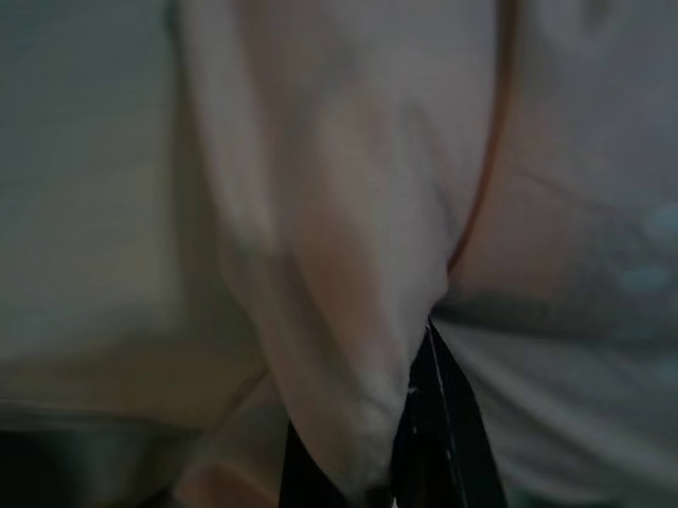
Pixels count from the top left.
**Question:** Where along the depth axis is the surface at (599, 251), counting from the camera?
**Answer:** approximately 8.0 centimetres

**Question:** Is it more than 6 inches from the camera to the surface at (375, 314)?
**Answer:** no

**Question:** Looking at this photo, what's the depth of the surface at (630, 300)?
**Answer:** approximately 8.5 centimetres

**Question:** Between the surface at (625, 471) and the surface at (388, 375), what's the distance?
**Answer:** approximately 8.0 centimetres

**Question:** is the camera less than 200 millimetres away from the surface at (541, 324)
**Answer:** yes

